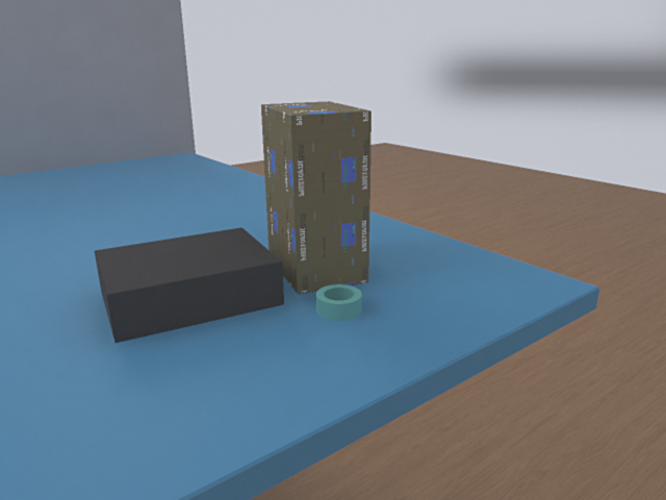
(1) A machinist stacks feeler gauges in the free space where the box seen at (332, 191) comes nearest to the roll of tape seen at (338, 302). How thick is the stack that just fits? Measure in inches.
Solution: approximately 1.1 inches
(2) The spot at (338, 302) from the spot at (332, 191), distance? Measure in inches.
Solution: approximately 4.8 inches
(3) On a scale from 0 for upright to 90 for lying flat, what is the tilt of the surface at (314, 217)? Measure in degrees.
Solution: approximately 0°
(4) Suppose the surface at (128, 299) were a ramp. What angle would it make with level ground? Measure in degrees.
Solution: approximately 90°
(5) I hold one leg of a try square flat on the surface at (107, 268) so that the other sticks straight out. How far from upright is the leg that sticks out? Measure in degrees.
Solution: approximately 0°
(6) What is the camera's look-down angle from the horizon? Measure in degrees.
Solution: approximately 20°
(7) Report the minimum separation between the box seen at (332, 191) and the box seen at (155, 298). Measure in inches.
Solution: approximately 0.9 inches
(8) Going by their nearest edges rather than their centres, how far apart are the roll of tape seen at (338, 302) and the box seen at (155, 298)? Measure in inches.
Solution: approximately 1.4 inches
